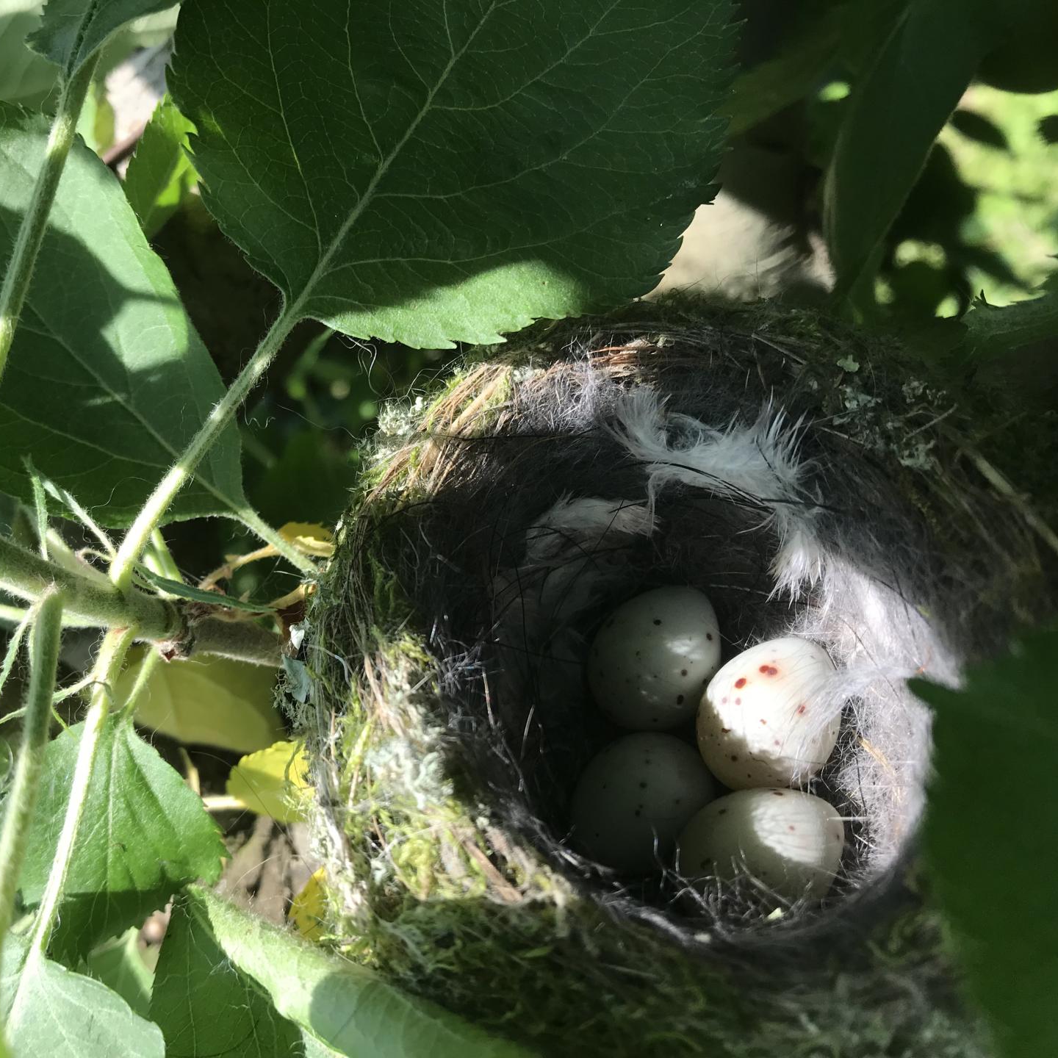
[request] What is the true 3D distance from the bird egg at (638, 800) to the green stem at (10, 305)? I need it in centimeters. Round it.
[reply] approximately 8cm
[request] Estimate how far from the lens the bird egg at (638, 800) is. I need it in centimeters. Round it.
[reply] approximately 13cm
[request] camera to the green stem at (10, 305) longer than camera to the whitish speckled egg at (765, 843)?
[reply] nope
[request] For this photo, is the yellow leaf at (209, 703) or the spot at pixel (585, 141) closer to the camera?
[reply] the spot at pixel (585, 141)
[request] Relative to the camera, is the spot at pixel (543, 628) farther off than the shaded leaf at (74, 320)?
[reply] yep
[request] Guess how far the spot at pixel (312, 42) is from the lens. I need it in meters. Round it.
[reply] approximately 0.10m
